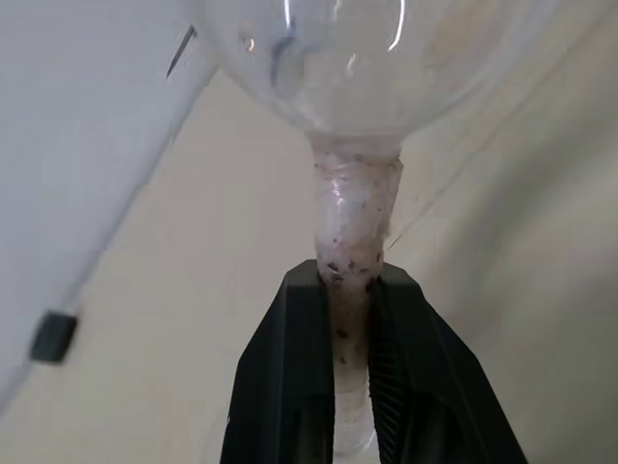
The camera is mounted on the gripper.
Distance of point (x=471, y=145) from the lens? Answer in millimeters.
158 millimeters
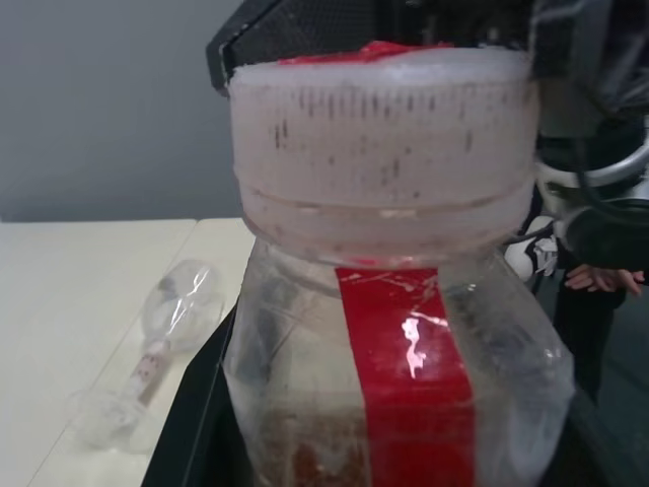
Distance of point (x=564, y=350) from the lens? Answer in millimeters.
66 millimeters
